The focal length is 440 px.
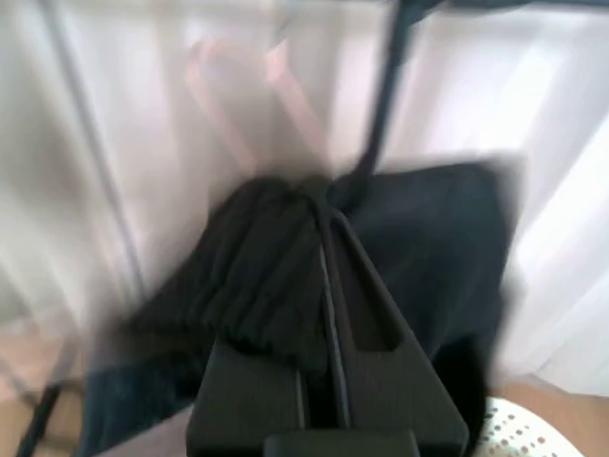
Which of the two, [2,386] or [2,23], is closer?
[2,23]

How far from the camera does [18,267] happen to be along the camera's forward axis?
1060 millimetres

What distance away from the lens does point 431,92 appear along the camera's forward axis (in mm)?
659

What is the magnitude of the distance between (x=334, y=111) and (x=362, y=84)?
0.057 metres

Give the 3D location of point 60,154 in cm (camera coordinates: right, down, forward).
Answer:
(-46.6, -14.0, 79.8)

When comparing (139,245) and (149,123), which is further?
(139,245)

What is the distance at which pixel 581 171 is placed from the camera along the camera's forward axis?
2.417 ft

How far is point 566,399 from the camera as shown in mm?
1383

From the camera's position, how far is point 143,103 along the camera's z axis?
2.274 ft

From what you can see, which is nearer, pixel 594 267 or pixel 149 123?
pixel 149 123

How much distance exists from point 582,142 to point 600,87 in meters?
0.094

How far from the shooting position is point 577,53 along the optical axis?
596mm

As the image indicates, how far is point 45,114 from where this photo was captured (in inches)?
28.03

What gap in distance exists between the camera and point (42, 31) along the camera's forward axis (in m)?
0.585

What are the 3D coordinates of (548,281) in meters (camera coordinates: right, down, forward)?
(0.515, 0.114, 0.970)

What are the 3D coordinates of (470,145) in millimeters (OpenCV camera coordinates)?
(258, -129, 712)

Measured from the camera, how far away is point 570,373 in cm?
129.0

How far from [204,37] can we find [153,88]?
0.426ft

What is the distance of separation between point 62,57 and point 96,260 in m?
0.586

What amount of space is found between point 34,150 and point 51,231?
215mm

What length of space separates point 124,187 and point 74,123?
0.504 ft

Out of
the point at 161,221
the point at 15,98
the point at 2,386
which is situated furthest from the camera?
the point at 2,386

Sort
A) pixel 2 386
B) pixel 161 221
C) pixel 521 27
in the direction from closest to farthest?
pixel 521 27 → pixel 161 221 → pixel 2 386
